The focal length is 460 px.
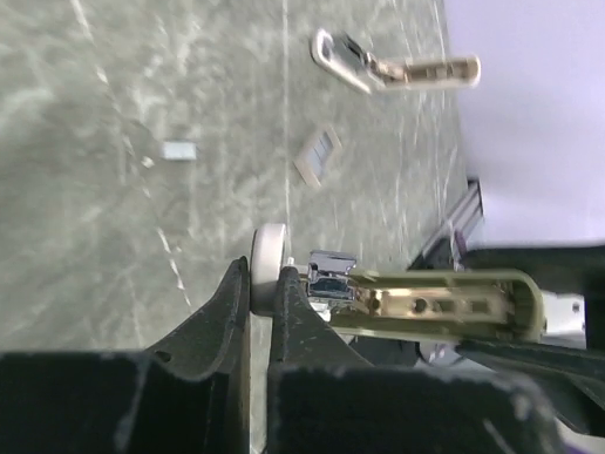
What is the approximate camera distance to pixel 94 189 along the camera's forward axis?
0.844 feet

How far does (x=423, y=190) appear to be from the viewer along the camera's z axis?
2.095ft

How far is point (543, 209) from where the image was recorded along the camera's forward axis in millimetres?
792

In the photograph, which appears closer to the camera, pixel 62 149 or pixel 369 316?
pixel 369 316

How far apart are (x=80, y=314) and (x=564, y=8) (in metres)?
0.727

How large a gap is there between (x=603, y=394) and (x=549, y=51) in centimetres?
66.0

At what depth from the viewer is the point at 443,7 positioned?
68.9cm

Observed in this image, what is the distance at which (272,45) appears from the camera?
1.235ft

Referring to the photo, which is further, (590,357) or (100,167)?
(100,167)

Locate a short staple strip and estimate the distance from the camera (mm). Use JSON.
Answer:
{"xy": [181, 150], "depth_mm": 305}

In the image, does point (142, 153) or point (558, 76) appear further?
point (558, 76)

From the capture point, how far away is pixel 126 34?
0.885 feet

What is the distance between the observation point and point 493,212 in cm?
84.4

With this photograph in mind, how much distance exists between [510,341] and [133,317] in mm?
213

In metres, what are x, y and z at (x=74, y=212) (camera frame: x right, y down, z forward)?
(-0.126, -0.008, 0.248)

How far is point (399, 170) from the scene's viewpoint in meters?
0.575

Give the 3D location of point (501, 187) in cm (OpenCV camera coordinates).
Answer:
(34.9, -7.0, 81.4)

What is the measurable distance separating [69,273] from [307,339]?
206 mm
